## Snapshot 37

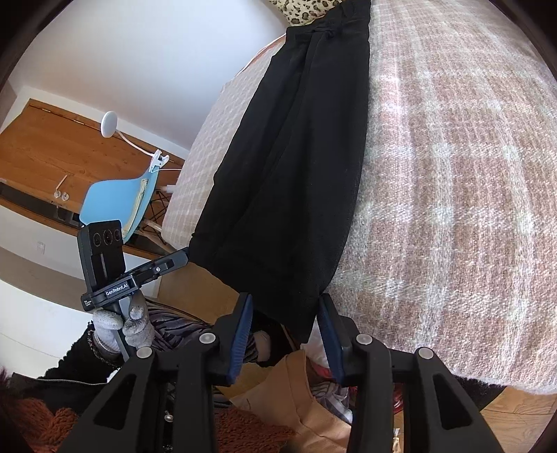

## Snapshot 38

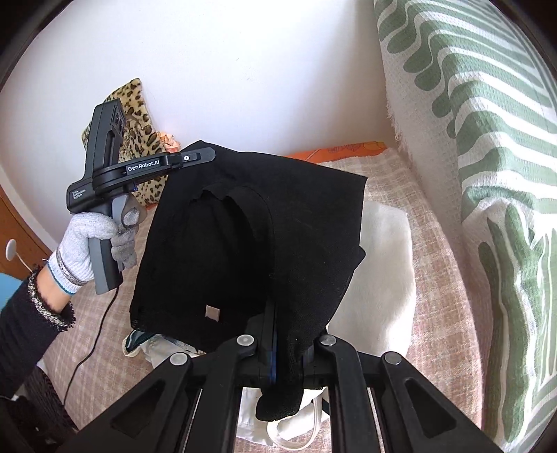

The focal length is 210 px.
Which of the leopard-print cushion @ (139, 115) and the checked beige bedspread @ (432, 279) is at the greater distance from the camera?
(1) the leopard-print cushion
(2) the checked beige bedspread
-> (1)
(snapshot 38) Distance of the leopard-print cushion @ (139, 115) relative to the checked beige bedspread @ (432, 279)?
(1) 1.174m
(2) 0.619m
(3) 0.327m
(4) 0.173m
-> (2)
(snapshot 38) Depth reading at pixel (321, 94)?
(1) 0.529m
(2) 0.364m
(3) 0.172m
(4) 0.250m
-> (2)
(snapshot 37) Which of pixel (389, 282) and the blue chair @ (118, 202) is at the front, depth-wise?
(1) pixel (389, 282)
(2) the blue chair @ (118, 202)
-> (1)
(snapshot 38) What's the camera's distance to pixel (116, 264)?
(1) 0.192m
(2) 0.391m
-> (1)
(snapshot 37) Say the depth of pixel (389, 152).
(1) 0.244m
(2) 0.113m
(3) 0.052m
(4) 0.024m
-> (2)
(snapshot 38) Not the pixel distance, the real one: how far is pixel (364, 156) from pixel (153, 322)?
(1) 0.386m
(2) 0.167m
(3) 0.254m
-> (1)
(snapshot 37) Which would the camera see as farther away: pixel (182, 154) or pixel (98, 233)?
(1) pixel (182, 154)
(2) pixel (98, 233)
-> (1)
